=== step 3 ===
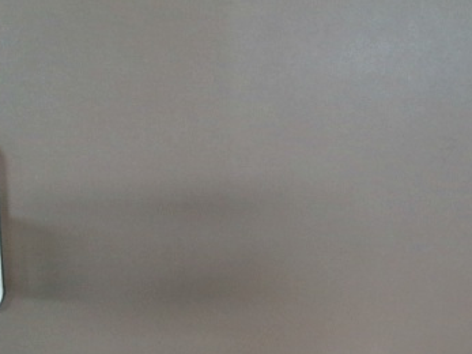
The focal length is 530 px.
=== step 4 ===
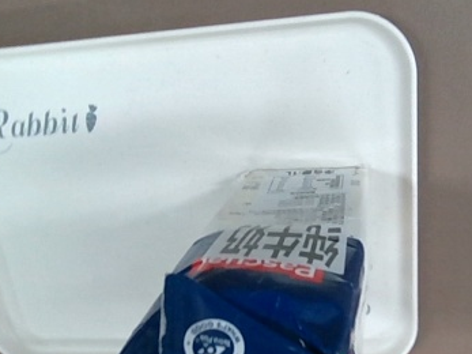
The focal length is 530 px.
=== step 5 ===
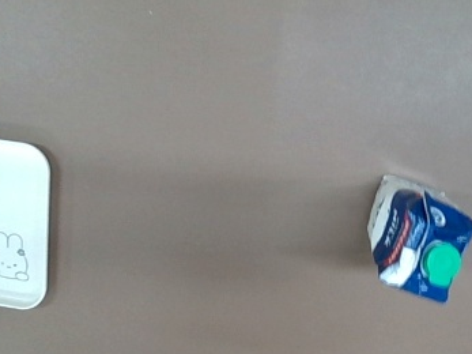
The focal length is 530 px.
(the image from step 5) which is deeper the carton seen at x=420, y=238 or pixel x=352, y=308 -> pixel x=352, y=308
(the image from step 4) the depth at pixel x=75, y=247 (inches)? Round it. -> 14
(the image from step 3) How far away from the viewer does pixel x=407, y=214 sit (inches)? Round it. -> 23
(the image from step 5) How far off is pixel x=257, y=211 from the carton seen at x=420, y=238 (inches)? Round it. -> 10
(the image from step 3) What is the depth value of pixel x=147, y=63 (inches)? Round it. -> 24
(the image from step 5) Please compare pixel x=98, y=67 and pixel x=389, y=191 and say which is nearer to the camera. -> pixel x=389, y=191
